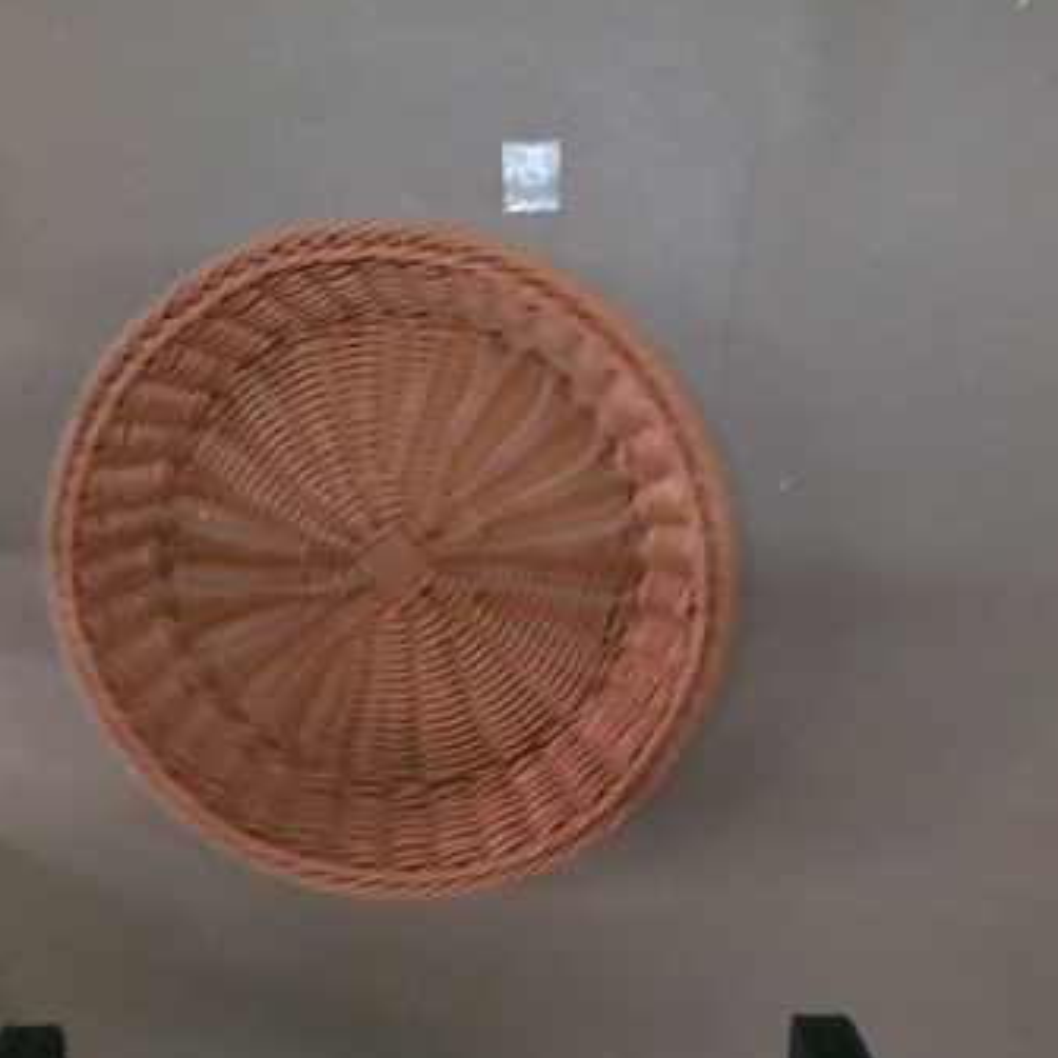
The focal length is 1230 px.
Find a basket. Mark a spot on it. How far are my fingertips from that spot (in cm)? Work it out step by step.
Where the fingertips would meet: pixel (420, 981), depth ≈ 16.3 cm
Basket: pixel (393, 532), depth ≈ 56.0 cm
Ahead = object depth - fingertip depth = 56.0 - 16.3 = 39.7 cm
Right of the fingertips ≈ -4.2 cm
Down from the fingertips ≈ -7.9 cm
Straight-line distance = sqrt(ahead^2 + right^2 + down^2) = sqrt(39.7^2 + (-4.2)^2 + (-7.9)^2) = 40.7 cm
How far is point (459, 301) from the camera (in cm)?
51.9
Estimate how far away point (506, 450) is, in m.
0.55
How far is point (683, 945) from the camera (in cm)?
60.5
